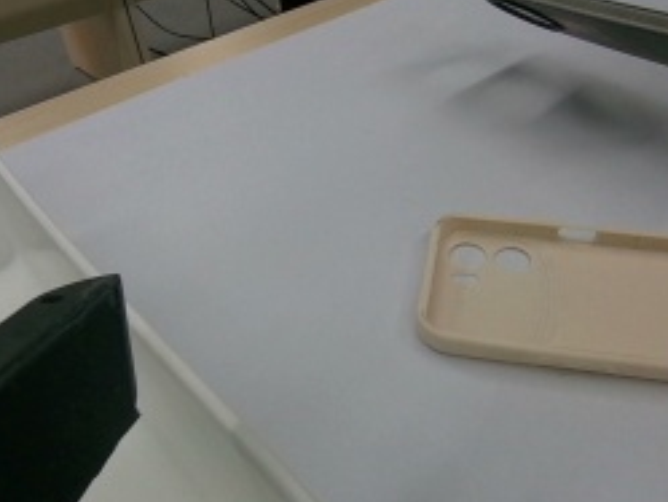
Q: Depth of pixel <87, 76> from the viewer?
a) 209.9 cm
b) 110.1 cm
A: a)
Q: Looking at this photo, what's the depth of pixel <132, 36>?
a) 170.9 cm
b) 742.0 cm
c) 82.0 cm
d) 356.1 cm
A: a)
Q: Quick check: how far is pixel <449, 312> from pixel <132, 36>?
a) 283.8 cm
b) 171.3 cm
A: b)
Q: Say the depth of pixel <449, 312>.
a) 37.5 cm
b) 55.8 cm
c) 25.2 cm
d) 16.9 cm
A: c)
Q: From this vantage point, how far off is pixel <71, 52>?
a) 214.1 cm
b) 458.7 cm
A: a)
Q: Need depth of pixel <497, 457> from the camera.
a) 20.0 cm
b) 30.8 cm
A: a)
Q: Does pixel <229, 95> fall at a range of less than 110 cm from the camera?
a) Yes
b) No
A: a)
